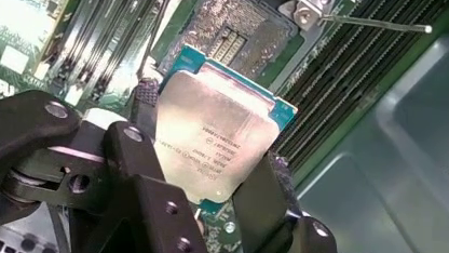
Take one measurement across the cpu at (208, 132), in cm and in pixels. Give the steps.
True size ~ 4.2 cm
Opposite edges: (158, 101), (258, 163)
Size in the image = sqrt((258 - 158)**2 + (163 - 101)**2) = 118 px
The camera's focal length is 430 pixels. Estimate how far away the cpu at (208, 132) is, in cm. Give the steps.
Distance from the camera = focal length * true size / size in the image = 430 * 4.2 / 118 = 15.3 cm
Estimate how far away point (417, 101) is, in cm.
22.2
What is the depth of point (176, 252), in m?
0.075
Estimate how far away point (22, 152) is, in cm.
9.1
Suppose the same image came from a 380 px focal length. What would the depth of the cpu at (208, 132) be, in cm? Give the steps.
Distance from the camera = focal length * true size / size in the image = 380 * 4.2 / 118 = 13.5 cm
